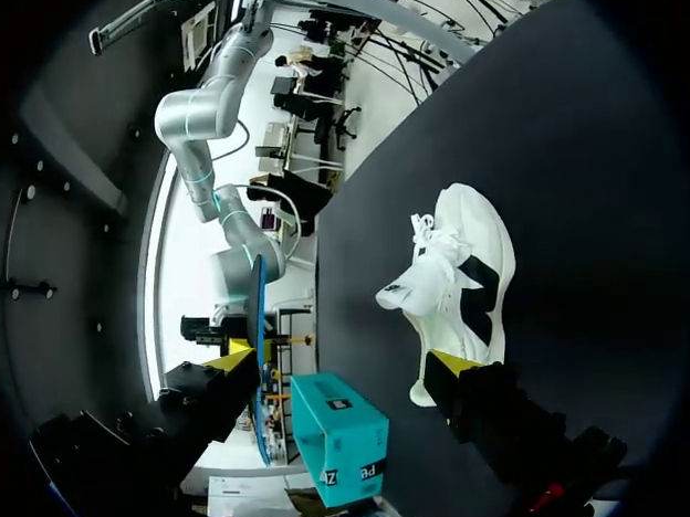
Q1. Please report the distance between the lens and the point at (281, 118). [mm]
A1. Around 3549 mm

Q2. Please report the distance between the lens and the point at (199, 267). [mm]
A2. Around 2775 mm

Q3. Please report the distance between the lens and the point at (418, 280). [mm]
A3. Around 236 mm

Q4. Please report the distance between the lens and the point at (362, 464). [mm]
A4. Around 387 mm

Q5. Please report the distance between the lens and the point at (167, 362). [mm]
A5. Around 2376 mm

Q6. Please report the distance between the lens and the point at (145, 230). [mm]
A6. Around 2233 mm

